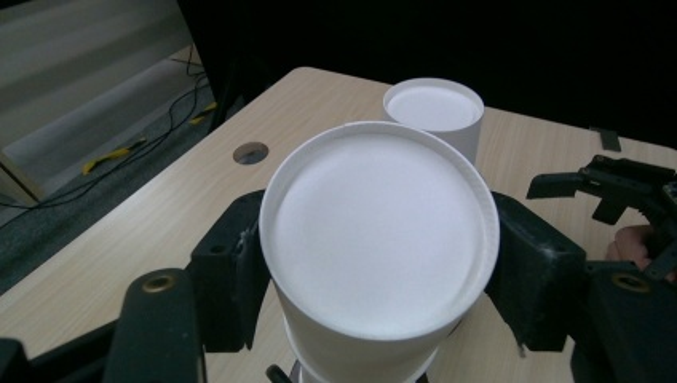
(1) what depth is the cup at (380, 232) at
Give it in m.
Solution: approx. 0.082m
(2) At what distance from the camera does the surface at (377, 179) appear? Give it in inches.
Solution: approx. 3.5in
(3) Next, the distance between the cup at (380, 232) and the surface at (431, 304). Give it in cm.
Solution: approx. 1.9cm
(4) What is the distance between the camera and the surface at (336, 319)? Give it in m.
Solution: approx. 0.072m
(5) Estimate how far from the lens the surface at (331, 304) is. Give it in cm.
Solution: approx. 7.4cm
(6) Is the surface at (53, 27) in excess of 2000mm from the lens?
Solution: no
